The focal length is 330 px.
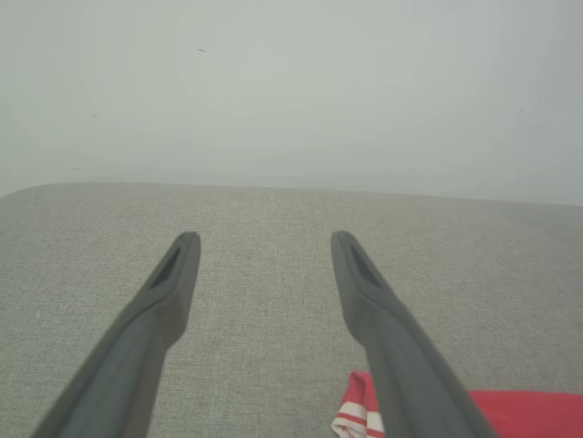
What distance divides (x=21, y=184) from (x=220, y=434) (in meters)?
0.755

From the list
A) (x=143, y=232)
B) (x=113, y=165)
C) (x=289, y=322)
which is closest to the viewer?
(x=289, y=322)

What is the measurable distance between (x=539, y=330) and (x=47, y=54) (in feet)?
2.601

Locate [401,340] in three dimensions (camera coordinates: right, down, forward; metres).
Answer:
(0.023, 0.025, 0.070)

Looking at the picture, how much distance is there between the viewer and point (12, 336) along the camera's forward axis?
0.245 metres

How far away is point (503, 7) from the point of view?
546mm

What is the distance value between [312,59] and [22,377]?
1.870 ft

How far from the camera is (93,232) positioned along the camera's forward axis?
0.366 metres

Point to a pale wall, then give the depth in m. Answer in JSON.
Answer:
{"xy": [279, 86], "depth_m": 0.594}

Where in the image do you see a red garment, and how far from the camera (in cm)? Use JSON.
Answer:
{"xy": [579, 426], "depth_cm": 21.5}

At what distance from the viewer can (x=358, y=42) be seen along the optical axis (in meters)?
0.563

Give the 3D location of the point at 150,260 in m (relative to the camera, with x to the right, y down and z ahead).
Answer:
(-0.141, 0.041, 0.327)

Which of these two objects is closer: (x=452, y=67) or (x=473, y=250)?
(x=473, y=250)

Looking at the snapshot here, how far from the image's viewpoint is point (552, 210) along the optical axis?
491 millimetres

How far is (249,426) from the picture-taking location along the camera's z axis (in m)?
0.209

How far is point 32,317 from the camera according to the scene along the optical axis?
261mm

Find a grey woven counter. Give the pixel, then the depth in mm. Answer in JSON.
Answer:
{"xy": [15, 291], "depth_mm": 284}

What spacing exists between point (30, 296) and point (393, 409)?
33.3cm

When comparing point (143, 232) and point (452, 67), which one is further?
point (452, 67)

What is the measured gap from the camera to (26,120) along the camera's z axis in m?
0.613
